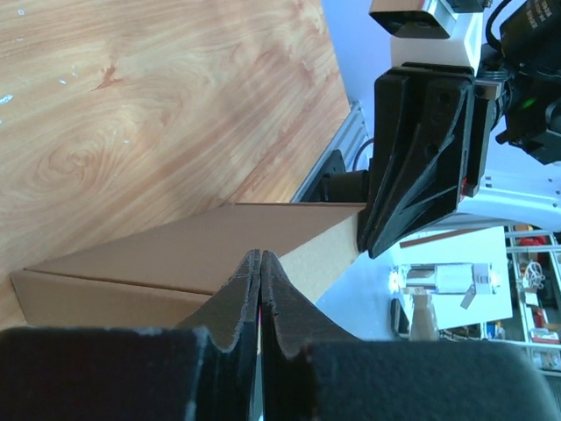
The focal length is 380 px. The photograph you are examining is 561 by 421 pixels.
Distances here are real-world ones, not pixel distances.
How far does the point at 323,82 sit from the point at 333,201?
0.711 feet

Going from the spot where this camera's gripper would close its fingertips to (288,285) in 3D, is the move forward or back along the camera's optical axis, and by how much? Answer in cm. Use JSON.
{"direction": "back", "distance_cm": 4.3}

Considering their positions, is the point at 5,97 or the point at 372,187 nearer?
the point at 5,97

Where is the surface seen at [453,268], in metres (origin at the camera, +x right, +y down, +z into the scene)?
(0.366, 0.124, 0.818)

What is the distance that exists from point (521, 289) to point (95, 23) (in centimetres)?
510.7

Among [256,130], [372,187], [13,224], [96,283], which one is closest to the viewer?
[96,283]

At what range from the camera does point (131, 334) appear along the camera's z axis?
3.3 centimetres

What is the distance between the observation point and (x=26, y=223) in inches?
7.78

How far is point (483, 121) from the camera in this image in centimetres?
25.4

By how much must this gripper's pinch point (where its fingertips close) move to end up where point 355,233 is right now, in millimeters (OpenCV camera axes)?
(61, -3, 119)

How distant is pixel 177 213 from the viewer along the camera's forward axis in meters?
0.300

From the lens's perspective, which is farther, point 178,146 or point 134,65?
point 178,146

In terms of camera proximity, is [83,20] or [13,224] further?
[83,20]

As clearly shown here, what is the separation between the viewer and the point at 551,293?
4215mm

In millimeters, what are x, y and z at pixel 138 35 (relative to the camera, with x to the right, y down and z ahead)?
(-108, -132, 281)

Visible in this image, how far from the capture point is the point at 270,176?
437 mm

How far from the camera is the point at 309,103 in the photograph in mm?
561

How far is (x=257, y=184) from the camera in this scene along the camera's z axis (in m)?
0.409

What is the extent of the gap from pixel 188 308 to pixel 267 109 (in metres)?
0.345

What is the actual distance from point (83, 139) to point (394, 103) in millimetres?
204

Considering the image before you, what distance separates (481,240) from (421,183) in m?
2.016

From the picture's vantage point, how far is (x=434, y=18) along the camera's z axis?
22.0 centimetres

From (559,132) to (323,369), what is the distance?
0.359 meters

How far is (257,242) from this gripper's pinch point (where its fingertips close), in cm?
6.0

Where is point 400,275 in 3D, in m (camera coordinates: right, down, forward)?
(0.269, 0.148, 0.867)

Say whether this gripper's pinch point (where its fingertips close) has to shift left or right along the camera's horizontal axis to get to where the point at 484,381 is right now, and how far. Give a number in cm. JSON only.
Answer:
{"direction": "right", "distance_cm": 2.6}

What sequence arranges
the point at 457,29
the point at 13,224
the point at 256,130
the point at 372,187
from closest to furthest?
1. the point at 13,224
2. the point at 457,29
3. the point at 372,187
4. the point at 256,130
